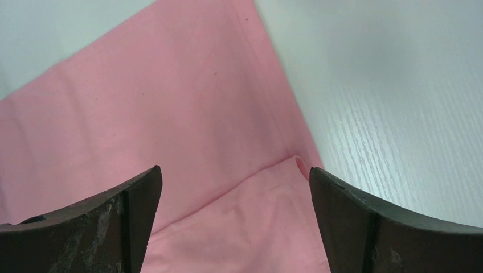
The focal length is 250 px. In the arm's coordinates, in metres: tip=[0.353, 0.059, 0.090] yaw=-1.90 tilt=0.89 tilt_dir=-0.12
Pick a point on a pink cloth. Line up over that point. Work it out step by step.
Pink cloth: at (170, 96)
Going straight down, the gripper lands at: (257, 161)
Gap right in the picture ≈ -0.084 m
Gap up in the picture ≈ 0.059 m
Picture right, in the arm's axes = (cos(yaw), sin(yaw)) = (cos(-1.90), sin(-1.90)) = (-0.323, -0.946)
Picture up, in the arm's axes = (-sin(yaw), cos(yaw)) = (0.946, -0.323)
Move = gap right · picture right + gap up · picture up = -0.084 · (-0.323, -0.946) + 0.059 · (0.946, -0.323) = (0.083, 0.060) m
New position = tip + move = (0.353, 0.059) + (0.083, 0.060) = (0.436, 0.119) m
Length of the move = √(0.083² + 0.060²) = 0.102 m
Lined up before moving (within 0.02 m)? 0.102 ≥ 0.02, so no
